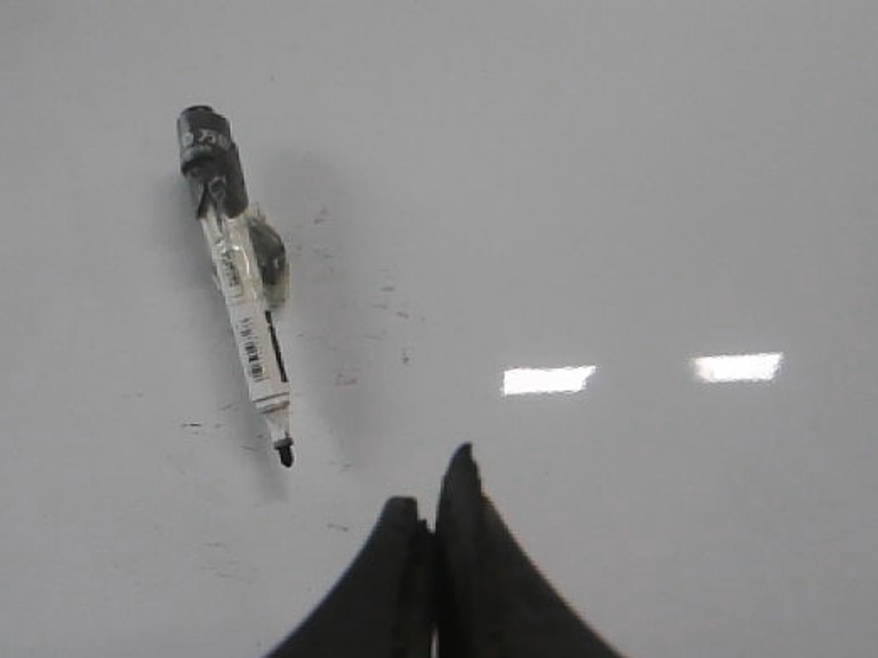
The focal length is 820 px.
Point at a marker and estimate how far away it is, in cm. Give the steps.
Pixel: (248, 251)
Edges: (202, 107), (289, 395)
Span in pixels = √((289 − 202)² + (395 − 107)²) = 301 px
Physical span ≈ 10.7 cm
Depth = focal length × physical span / span in pixels = 820 × 10.7 / 301 = 29.1 cm
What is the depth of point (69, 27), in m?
0.34
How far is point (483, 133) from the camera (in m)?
0.34
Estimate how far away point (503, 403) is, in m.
0.33
